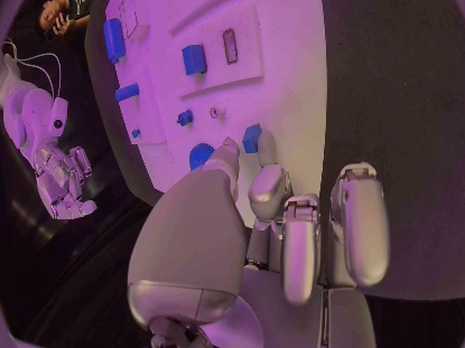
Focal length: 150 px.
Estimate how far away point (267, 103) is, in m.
0.132
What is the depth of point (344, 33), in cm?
7.5
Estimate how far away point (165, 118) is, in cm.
21.8
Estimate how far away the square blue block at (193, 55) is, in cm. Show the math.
Physical size ≈ 2.3 cm
Endpoints: (191, 45), (197, 72)
Size in the image = √((197 − 191)² + (72 − 45)²) = 28 px
Distance from the camera = focal length × physical size ÷ size in the image = 150 × 2.3 ÷ 28 = 12.3 cm
